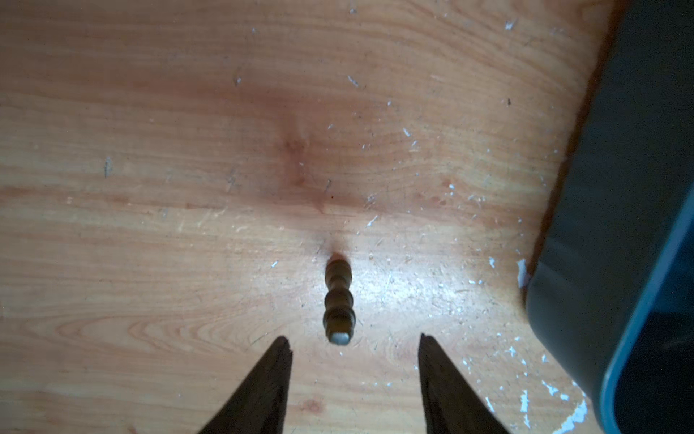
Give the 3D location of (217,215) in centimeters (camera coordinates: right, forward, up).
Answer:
(-7.9, 14.4, -0.3)

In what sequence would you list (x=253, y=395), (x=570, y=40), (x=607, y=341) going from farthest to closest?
(x=570, y=40), (x=607, y=341), (x=253, y=395)

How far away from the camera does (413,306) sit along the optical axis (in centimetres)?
16.6

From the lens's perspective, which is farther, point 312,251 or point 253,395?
point 312,251

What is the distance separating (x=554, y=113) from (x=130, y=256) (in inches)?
10.45

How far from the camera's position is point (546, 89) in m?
0.139

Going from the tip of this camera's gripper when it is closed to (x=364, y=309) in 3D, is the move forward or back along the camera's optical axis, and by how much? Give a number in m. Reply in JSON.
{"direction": "forward", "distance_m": 0.069}

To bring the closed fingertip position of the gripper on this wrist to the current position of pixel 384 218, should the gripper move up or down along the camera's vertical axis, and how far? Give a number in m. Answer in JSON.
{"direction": "up", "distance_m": 0.046}

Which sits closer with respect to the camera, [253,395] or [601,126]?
[253,395]

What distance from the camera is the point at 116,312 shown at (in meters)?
0.155

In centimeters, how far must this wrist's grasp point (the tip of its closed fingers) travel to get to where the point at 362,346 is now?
8.6

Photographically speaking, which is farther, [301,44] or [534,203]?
[534,203]

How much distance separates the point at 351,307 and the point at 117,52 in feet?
0.551

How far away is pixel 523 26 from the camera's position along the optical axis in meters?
0.131

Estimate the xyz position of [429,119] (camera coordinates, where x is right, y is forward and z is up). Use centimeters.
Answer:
(4.5, 13.9, 4.9)

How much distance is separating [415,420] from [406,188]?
6.77 inches

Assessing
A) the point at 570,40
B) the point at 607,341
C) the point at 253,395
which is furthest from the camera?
the point at 570,40

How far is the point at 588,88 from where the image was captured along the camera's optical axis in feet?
0.460

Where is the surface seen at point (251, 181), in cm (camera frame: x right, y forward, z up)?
(-5.7, 14.1, 1.6)

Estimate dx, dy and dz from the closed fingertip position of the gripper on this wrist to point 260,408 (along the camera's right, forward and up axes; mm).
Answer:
(-25, -28, -1)

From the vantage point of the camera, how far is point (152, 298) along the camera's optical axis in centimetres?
15.4

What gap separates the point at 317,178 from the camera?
0.468 feet

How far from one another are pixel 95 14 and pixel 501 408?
0.346 m

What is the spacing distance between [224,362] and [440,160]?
0.190 metres

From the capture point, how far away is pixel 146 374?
166 mm

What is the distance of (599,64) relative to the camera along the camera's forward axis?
0.451ft

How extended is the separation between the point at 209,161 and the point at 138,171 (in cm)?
4.0
